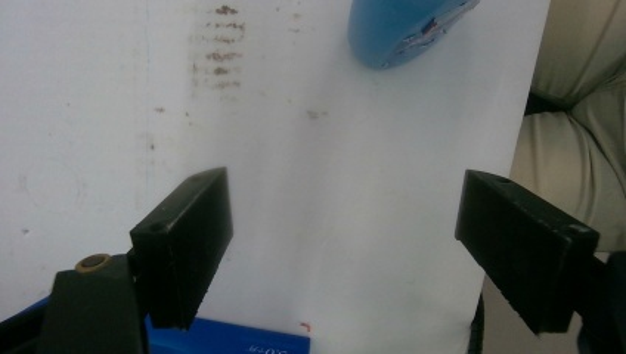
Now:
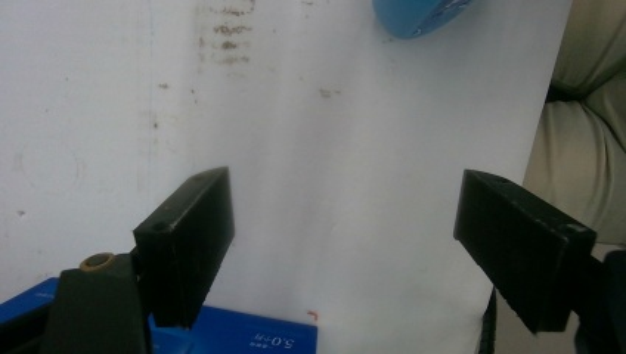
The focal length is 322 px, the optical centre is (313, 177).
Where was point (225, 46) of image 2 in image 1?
[217, 72]
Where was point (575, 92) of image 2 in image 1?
[561, 102]
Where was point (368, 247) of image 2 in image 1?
[357, 260]
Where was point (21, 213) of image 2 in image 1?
[25, 231]
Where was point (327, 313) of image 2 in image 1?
[319, 324]
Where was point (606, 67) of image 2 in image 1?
[588, 79]
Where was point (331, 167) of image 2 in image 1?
[320, 184]
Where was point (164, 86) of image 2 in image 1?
[160, 110]
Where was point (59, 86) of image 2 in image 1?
[61, 111]
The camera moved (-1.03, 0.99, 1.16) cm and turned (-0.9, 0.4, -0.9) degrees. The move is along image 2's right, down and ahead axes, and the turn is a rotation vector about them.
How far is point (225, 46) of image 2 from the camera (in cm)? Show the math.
Same point in image 1: (217, 72)
Lens distortion: small
With the camera's turn undone = (217, 72) rotated by (0.9, -0.4, 0.9) degrees = (216, 65)
Parallax in y = 65 - 46 = 19 px
Pixels from centre = 65 - 177 = -112 px
Depth = (focal length * move down - pixels from centre * move ahead) / parallax = (322 * 0.99 - (-112) * 1.16) / 19 = (318.78 - (-129.92)) / 19 = 448.7 / 19 = 23.6 cm
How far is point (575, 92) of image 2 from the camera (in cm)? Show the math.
Same point in image 1: (561, 102)
Lens distortion: small
With the camera's turn undone = (561, 102) rotated by (0.9, -0.4, 0.9) degrees = (560, 101)
Parallax in x = 560 - 575 = -15 px
Pixels from centre = 560 - 313 = 247 px
Depth = (focal length * move right - pixels from centre * move ahead) / parallax = (322 * (-1.03) - 247 * 1.16) / (-15) = (-331.66 - 286.52) / (-15) = -618.18 / (-15) = 41.2 cm
